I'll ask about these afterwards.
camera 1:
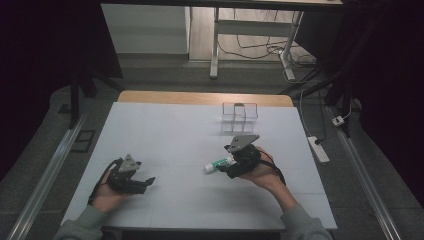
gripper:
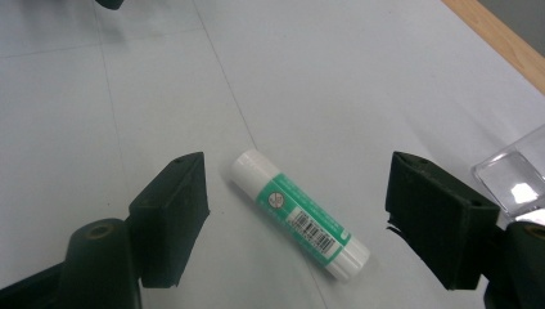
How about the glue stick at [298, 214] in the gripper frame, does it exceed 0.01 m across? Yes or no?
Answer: yes
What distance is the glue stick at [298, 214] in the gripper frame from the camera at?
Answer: Its depth is about 0.16 m.
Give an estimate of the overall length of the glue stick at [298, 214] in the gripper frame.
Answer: 0.09 m, roughly.
